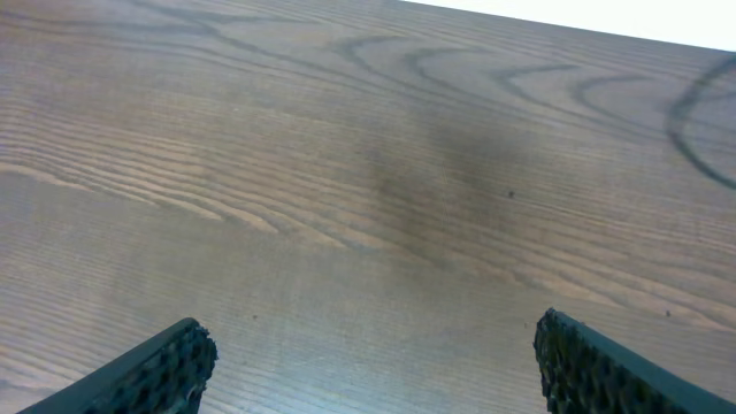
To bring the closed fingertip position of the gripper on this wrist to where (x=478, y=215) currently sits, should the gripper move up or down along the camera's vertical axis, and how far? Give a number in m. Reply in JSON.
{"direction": "up", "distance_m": 0.025}

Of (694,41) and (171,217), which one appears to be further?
(694,41)

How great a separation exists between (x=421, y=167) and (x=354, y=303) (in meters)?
0.161

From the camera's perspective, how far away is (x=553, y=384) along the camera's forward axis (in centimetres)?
8.5

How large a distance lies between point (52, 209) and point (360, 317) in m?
0.350

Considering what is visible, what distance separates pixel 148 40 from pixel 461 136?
42.0 cm

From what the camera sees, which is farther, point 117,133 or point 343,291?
point 117,133

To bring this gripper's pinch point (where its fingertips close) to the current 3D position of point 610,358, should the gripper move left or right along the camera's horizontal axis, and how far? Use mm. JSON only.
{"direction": "right", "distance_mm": 47}

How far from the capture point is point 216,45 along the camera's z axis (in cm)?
47.9

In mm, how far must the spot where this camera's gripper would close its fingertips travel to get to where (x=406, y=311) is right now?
268

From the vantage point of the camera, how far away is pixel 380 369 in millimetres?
335

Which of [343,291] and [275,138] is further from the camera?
[275,138]

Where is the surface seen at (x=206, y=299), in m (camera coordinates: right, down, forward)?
(-0.160, 0.090, 0.360)

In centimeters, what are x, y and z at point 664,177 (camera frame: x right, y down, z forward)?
(31.8, -3.2, 40.1)

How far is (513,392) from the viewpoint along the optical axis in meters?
0.326

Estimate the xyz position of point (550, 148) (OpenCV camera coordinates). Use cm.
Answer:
(20.0, -6.5, 41.6)

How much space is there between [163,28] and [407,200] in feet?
1.317

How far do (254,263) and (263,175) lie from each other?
9.8 centimetres

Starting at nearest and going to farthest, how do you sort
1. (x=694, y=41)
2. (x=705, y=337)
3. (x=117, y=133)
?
(x=705, y=337) → (x=117, y=133) → (x=694, y=41)

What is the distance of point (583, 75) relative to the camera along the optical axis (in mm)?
454

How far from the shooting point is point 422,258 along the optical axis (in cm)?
37.2

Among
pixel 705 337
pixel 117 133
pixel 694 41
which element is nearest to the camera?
pixel 705 337

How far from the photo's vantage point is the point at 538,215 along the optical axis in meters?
0.387

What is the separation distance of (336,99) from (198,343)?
15.26 inches

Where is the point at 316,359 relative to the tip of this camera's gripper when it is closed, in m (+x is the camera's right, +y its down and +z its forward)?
(-0.049, 0.105, 0.244)

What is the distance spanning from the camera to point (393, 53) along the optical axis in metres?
0.470

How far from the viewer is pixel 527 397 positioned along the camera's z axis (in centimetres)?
32.5
